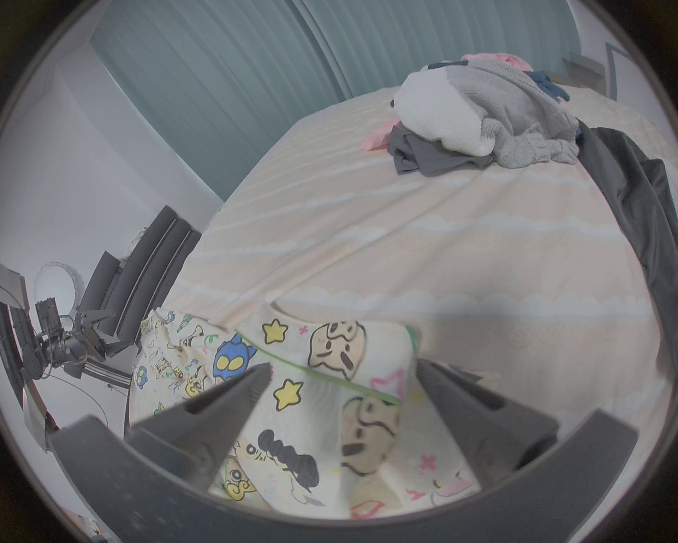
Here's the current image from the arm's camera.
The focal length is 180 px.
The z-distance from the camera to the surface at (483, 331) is 9.5cm.
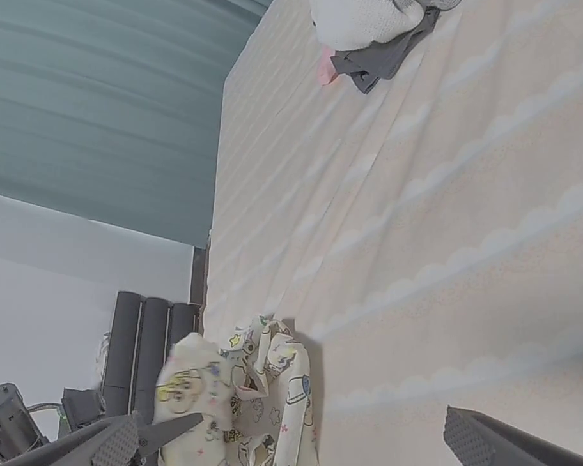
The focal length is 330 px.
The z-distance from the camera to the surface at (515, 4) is 22.1cm.
